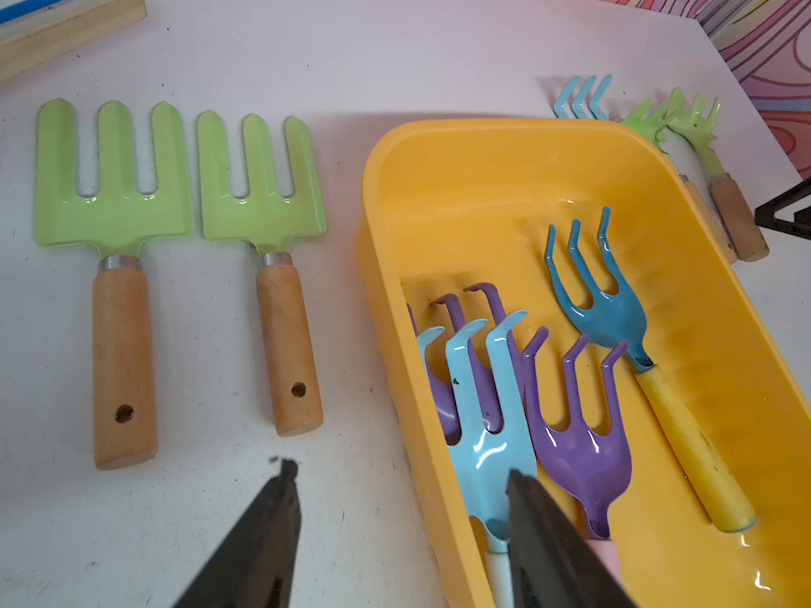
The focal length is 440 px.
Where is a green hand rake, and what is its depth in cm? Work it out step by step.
Location: (113, 219)
Endpoints: (106, 469), (117, 101)
Size in the image = √((117 - 106)² + (469 - 101)²) = 368 px
True size ≈ 18.5 cm
Depth = focal length · true size / size in the image = 440 · 18.5 / 368 = 22.1 cm
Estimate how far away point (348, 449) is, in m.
0.224
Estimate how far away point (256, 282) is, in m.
0.227
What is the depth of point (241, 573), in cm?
6.6
